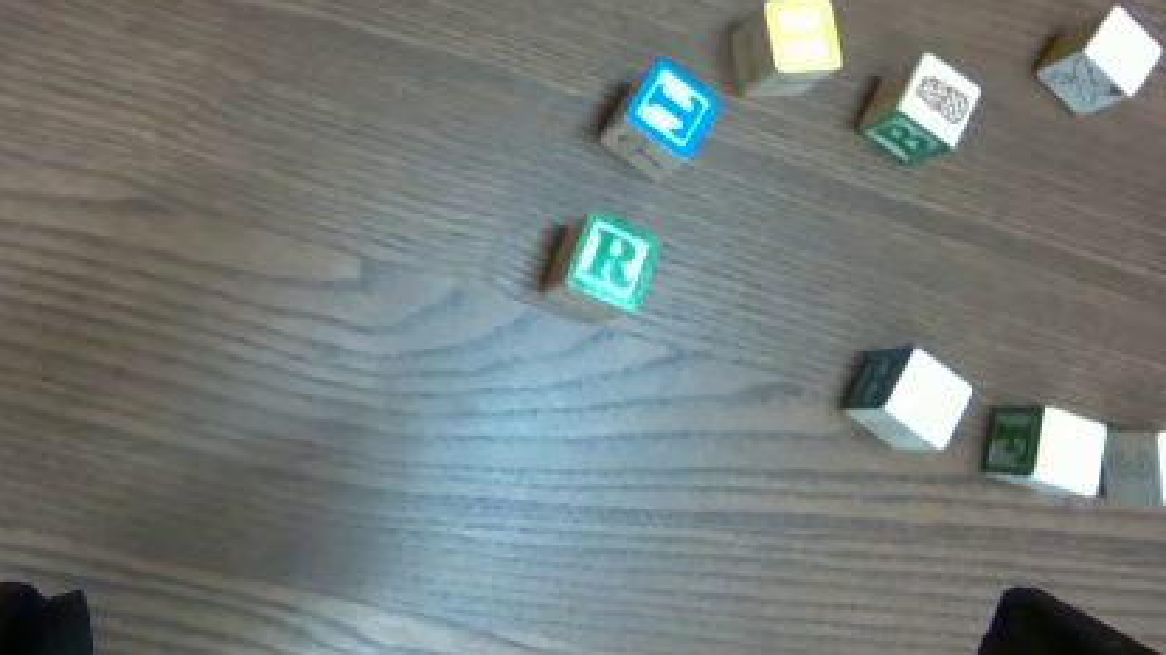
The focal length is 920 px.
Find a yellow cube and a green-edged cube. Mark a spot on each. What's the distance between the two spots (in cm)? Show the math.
Yellow cube: at (788, 37), depth ~ 36.0 cm
Green-edged cube: at (599, 274), depth ~ 33.2 cm
Offset across the image ~ 12.3 cm
Depth offset = 36.0 - 33.2 = 2.8 cm
Distance = sqrt(offset across the image**2 + depth offset**2) = sqrt(12.3**2 + 2.8**2) = 12.6 cm
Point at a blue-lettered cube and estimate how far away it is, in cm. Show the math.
Position in the image: (656, 130)
Edges: (633, 163), (696, 80)
Span in pixels = sqrt((696 - 633)**2 + (163 - 80)**2) = 104 px
Real span ~ 3.9 cm
Distance = focal length * real span / span in pixels = 920 * 3.9 / 104 = 34.5 cm
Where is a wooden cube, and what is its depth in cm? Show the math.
Position in the image: (906, 400)
Edges: (885, 443), (929, 355)
Span in pixels = sqrt((929 - 885)**2 + (443 - 355)**2) = 98 px
Real span ~ 4.0 cm
Distance = focal length * real span / span in pixels = 920 * 4.0 / 98 = 37.6 cm
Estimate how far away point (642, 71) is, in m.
0.380
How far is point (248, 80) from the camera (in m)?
0.345
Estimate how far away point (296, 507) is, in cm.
33.0
